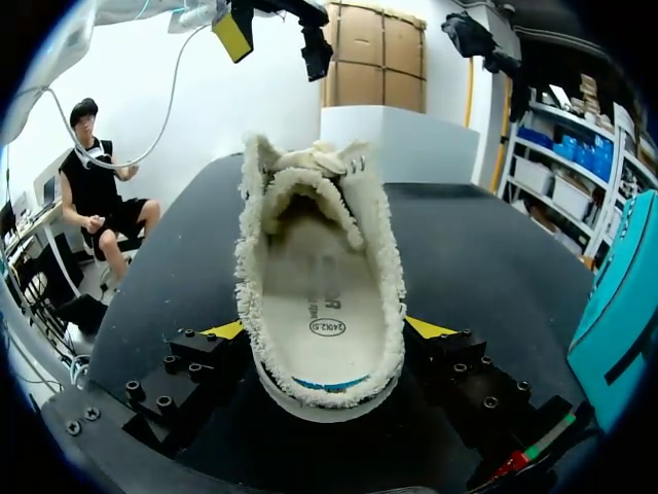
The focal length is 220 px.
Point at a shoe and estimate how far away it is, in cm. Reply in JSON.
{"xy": [321, 288], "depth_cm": 11.7}
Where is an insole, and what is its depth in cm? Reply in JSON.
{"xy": [323, 316], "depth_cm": 10.4}
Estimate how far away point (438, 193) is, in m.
0.36
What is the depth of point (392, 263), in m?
0.10
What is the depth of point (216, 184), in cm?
35.8
